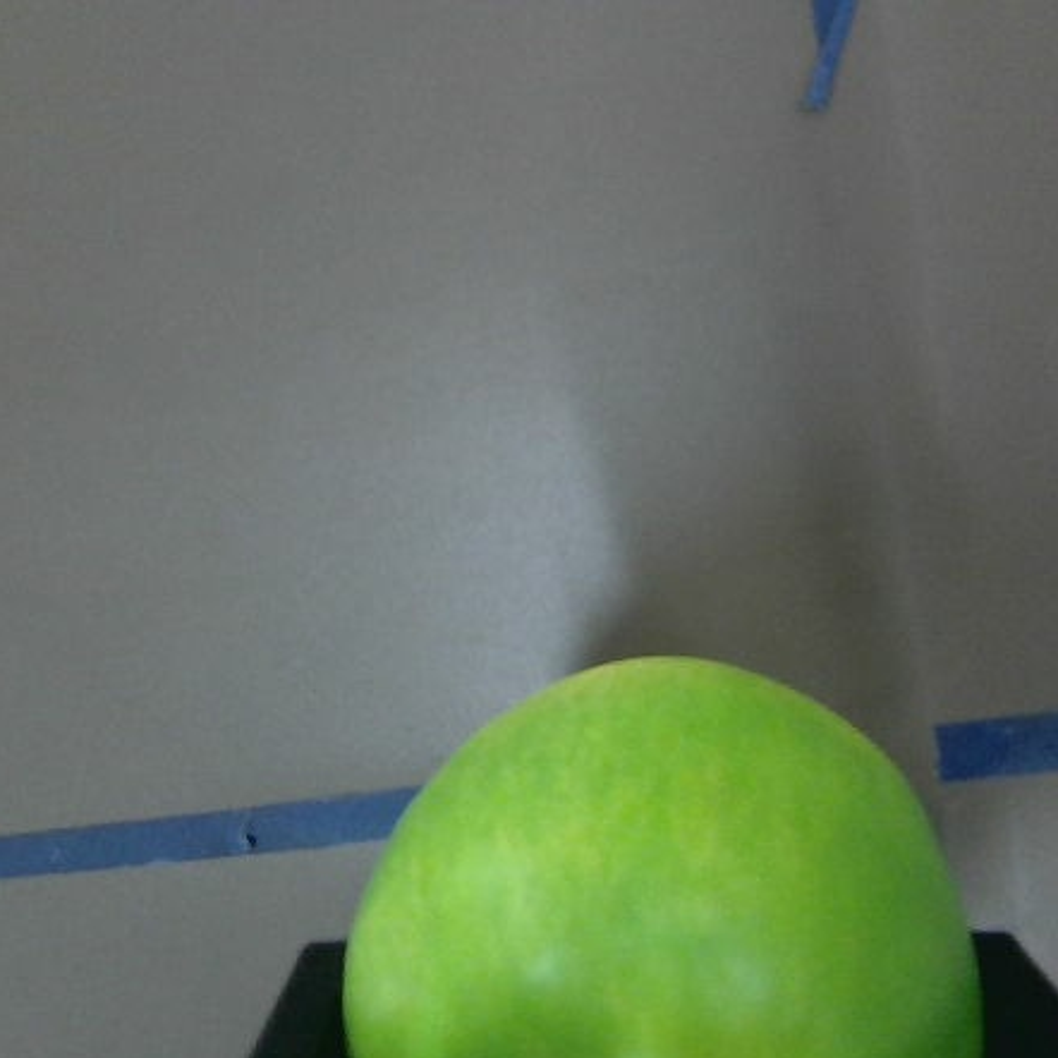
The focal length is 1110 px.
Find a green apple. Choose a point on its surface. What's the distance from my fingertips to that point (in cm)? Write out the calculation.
Where the fingertips would meet: at (651, 975), depth: about 16.0 cm
Green apple: at (664, 920), depth: about 12.4 cm
Ahead = object depth - fingertip depth = 12.4 - 16.0 = -3.6 cm
Right of the fingertips: about -0.1 cm
Down from the fingertips: about -1.9 cm
Straight-line distance = sqrt(ahead^2 + right^2 + down^2) = sqrt((-3.6)^2 + (-0.1)^2 + (-1.9)^2) = 4.1 cm
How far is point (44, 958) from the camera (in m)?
0.245
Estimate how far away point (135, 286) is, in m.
0.194
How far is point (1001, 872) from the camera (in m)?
0.180
